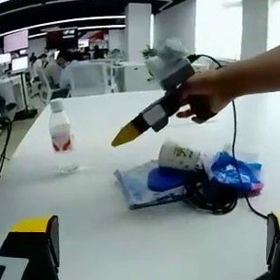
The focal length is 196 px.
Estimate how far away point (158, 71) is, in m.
0.31
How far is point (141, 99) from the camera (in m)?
1.07
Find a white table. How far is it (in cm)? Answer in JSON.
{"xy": [146, 258], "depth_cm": 25.0}
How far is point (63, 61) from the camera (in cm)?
239.0
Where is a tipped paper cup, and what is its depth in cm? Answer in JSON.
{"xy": [181, 155], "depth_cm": 41.2}
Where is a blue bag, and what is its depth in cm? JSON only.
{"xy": [237, 173], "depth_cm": 38.9}
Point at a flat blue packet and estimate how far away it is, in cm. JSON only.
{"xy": [135, 186], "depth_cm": 39.1}
